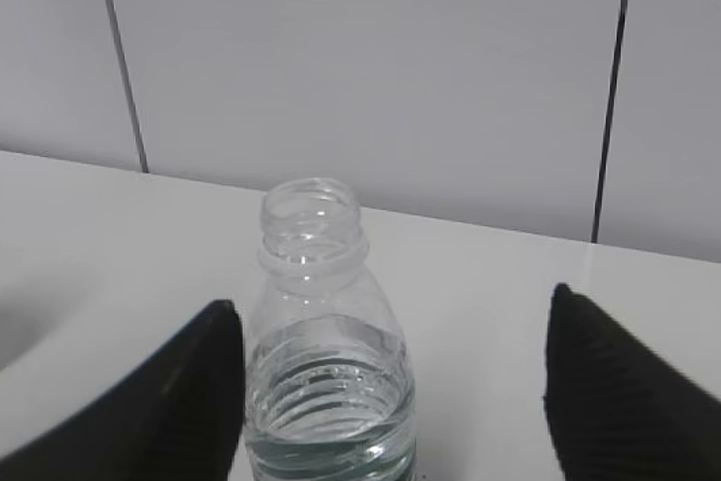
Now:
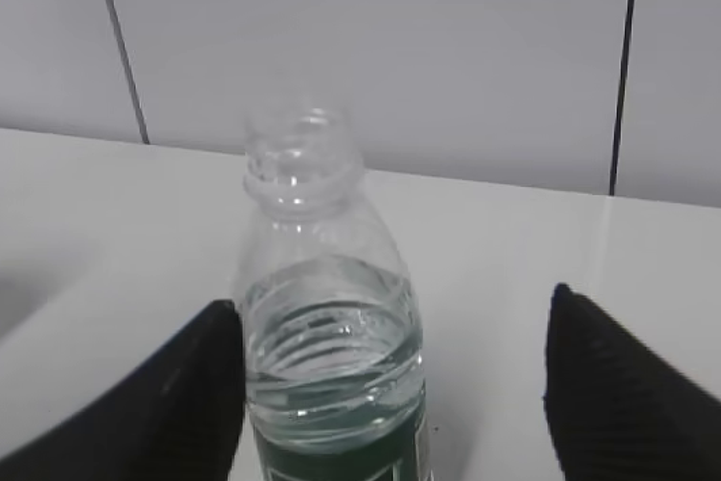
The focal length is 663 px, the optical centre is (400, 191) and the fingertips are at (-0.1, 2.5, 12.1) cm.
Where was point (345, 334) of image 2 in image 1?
[342, 390]
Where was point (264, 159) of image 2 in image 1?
[279, 238]
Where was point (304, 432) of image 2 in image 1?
out of view
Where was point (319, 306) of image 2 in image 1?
[319, 363]
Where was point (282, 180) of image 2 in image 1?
[294, 259]
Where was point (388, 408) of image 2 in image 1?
[382, 461]
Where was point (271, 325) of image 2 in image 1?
[274, 381]
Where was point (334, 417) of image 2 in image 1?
[330, 470]
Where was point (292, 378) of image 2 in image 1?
[291, 437]
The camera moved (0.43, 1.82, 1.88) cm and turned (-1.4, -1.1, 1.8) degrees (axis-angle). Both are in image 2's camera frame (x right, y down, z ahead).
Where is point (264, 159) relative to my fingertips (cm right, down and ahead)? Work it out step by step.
In image 1: (279, 238)
Lens distortion: small
Corrected for the turn = (279, 238) rotated by (1.4, 1.1, -1.8) degrees = (294, 225)
Disparity in y = 225 - 159 = 66 px
Pixels from centre = 225 - 191 = 34 px
Depth = (focal length · move down - pixels from centre · move ahead) / disparity = (663 · 1.82 - 34 · 1.88) / 66 = (1206.66 - 63.92) / 66 = 1142.74 / 66 = 17.3 cm
Right of the camera = (x - centre x) · depth / focal length = (264 - 400) · 17.3 / 663 = -3.5 cm
Down from the camera = (y - centre y) · depth / focal length = (159 - 191) · 17.3 / 663 = -0.8 cm
From the fingertips = (right, down, depth) - fingertips = (-3.5, -0.8, 17.3) - (-0.1, 2.5, 12.1) = (-3.4, -3.3, 5.2) cm
Between the fingers? no
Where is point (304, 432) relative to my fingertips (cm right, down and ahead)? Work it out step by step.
In image 1: out of view, so can't triangulate
Depth ≈ 19.7 cm
Right of the camera = (x - centre x) · depth / focal length = (304 - 400) · 19.7 / 663 = -2.9 cm
Down from the camera = (y - centre y) · depth / focal length = (432 - 191) · 19.7 / 663 = 7.2 cm
From the fingertips = (right, down, depth) - fingertips = (-2.9, 7.2, 19.7) - (-0.1, 2.5, 12.1) = (-2.8, 4.7, 7.6) cm
Between the fingers? no
